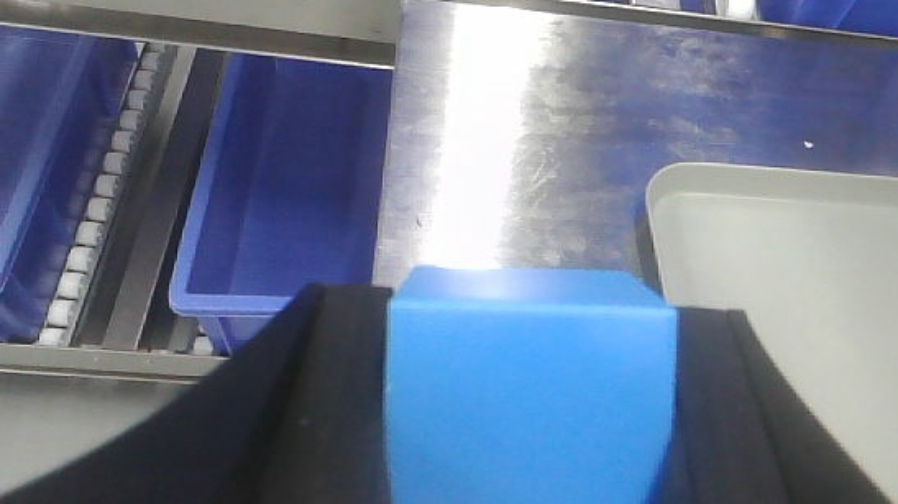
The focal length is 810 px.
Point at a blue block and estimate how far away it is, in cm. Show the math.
Position in the image: (531, 378)
Opposite edges: (387, 429), (668, 432)
Apparent size = sqrt((668 - 387)**2 + (432 - 429)**2) = 281 px
Physical size ~ 3.3 cm
Depth = focal length * physical size / apparent size = 810 * 3.3 / 281 = 9.5 cm
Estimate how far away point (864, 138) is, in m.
0.515
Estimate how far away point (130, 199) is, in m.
1.095
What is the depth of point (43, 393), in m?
1.036
